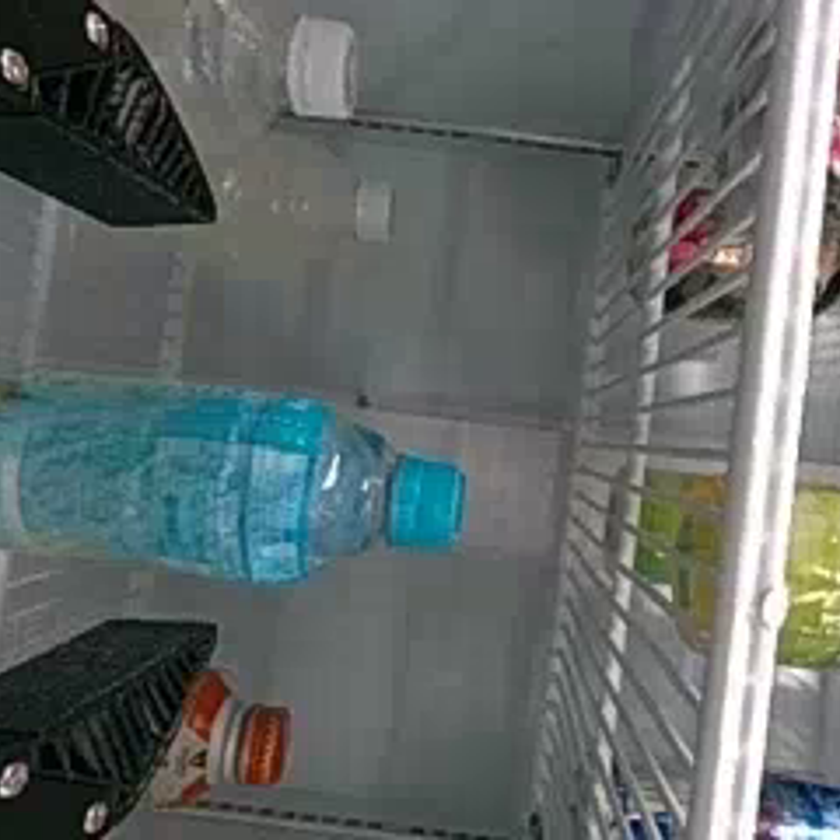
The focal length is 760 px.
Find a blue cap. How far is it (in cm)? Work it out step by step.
Location: (428, 495)
Edge pixels: (422, 546), (431, 459)
Span in the image = sqrt((431 - 422)^2 + (546 - 459)^2) = 87 px
Physical span ≈ 2.9 cm
Depth = focal length * physical span / span in the image = 760 * 2.9 / 87 = 25.3 cm
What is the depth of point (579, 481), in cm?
51.1
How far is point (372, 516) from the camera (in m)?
0.25
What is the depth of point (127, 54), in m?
0.15
